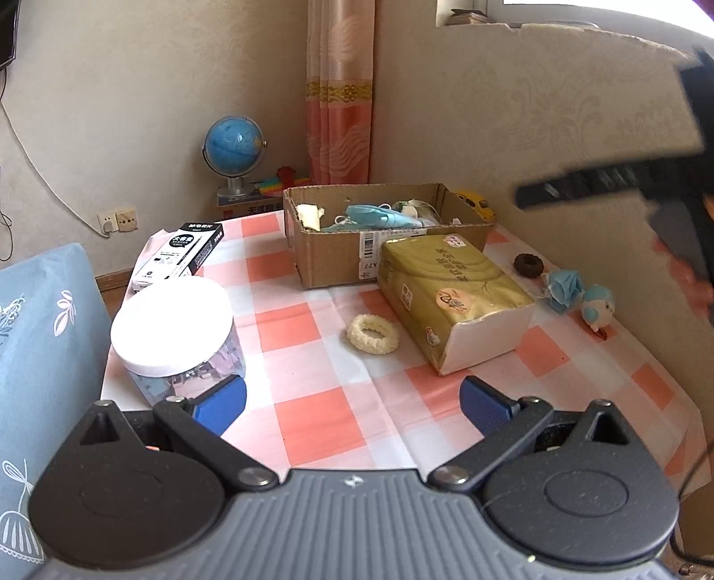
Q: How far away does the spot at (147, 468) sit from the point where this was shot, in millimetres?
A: The estimated depth of the spot at (147, 468) from the camera is 55 millimetres.
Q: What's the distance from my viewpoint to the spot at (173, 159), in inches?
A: The depth of the spot at (173, 159) is 40.9 inches.
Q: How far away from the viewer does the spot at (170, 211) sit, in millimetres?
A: From the lens, the spot at (170, 211) is about 1147 millimetres away.
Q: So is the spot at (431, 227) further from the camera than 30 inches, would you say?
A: no
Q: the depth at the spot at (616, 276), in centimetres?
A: The spot at (616, 276) has a depth from the camera of 33.2 centimetres.
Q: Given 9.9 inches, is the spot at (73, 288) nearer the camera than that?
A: no
